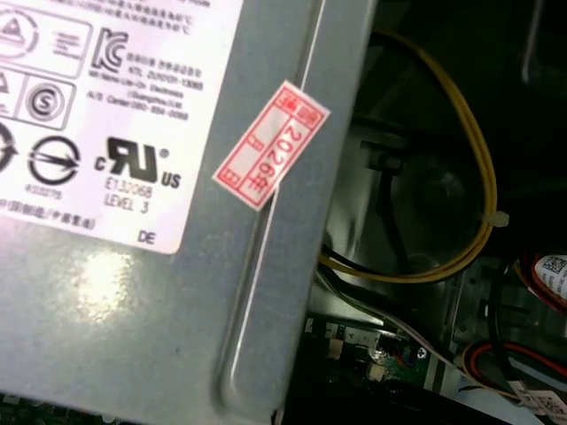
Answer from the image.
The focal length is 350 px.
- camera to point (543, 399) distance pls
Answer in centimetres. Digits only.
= 11
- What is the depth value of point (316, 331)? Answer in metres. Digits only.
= 0.18
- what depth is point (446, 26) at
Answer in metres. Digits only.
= 0.11
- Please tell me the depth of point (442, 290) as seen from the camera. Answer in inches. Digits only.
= 8
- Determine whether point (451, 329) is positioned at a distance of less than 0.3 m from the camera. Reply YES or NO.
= YES
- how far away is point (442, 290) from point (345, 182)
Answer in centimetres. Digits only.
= 8
